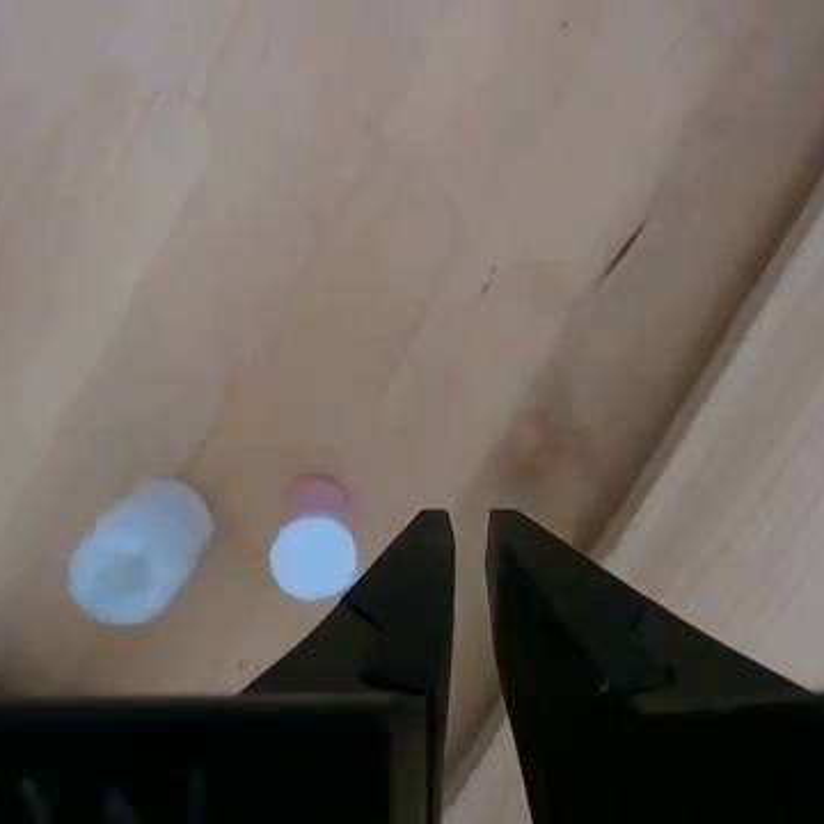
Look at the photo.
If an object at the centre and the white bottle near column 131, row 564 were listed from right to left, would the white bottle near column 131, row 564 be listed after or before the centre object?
after

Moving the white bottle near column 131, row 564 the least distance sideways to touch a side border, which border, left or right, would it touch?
left

